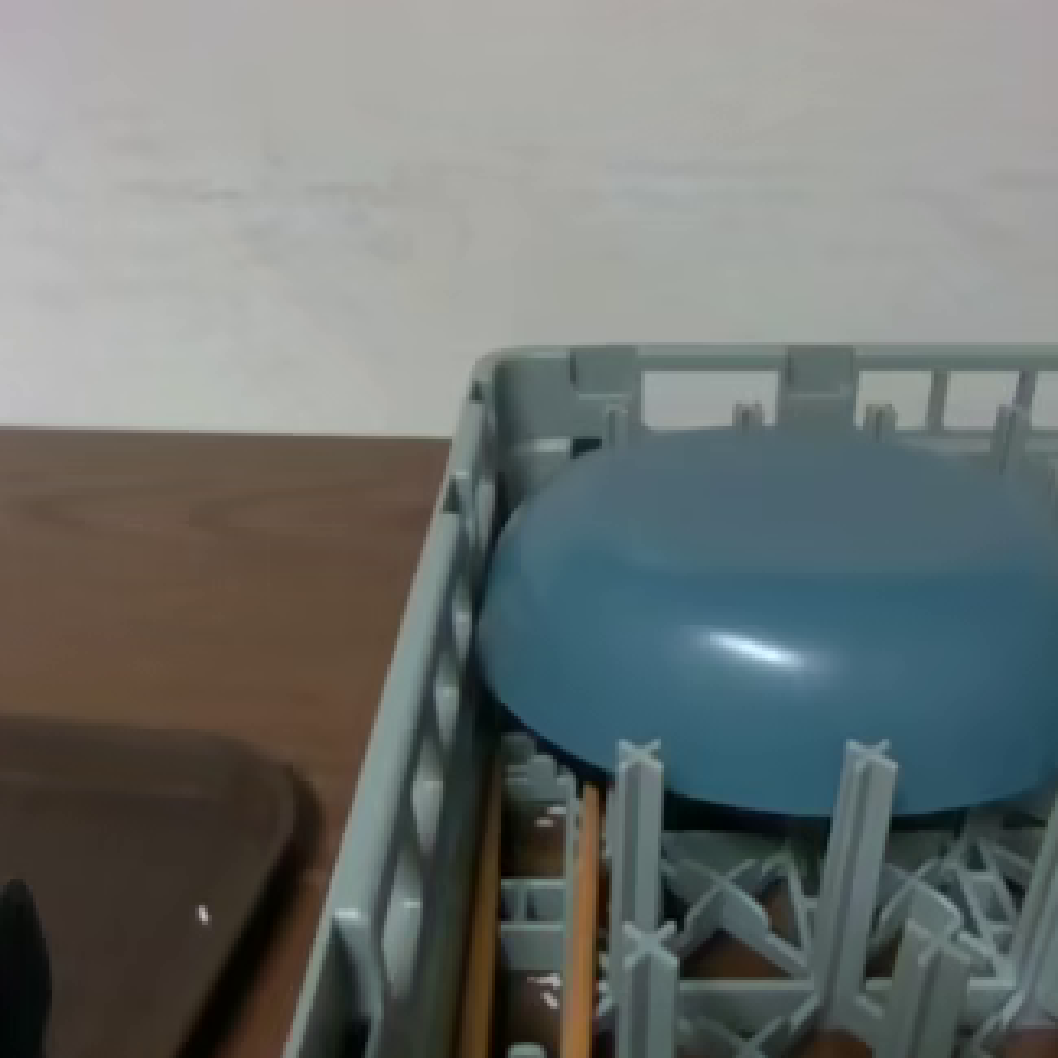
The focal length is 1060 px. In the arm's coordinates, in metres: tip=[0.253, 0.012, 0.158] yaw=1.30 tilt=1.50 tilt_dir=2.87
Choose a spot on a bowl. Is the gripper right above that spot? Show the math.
Bowl: at (795, 620)
Where the gripper would land: below the picture
Error right in the picture ≈ 0.047 m
Error up in the picture ≈ 0.159 m
Picture right, in the arm's axes = (cos(yaw), sin(yaw)) = (cos(1.30), sin(1.30)) = (0.267, 0.964)
Picture up, in the arm's axes = (-sin(yaw), cos(yaw)) = (-0.964, 0.267)
Move = error right · picture right + error up · picture up = 0.047 · (0.267, 0.964) + 0.159 · (-0.964, 0.267) = (-0.141, 0.088) m
Target = tip + move = (0.253, 0.012) + (-0.141, 0.088) = (0.112, 0.100) m
Length of the move = √((-0.141)² + 0.088²) = 0.166 m
Lined up (within 0.02 m)? 0.166 ≥ 0.02, so no
